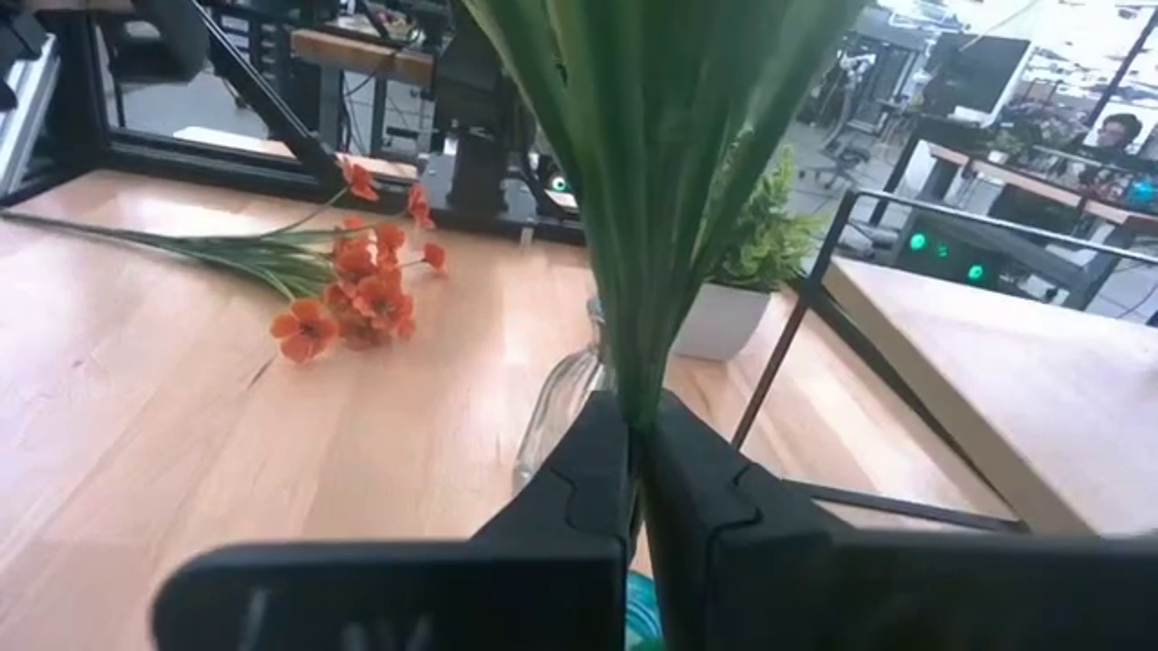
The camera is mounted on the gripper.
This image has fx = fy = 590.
**Hey, how wide's the big orange bloom seen at 303,326? Tell me briefly.**
It's about 3.5 cm across.

**What depth would a depth sensor at the camera report for the big orange bloom seen at 303,326? Tell me briefly.**
35.0 cm or so.

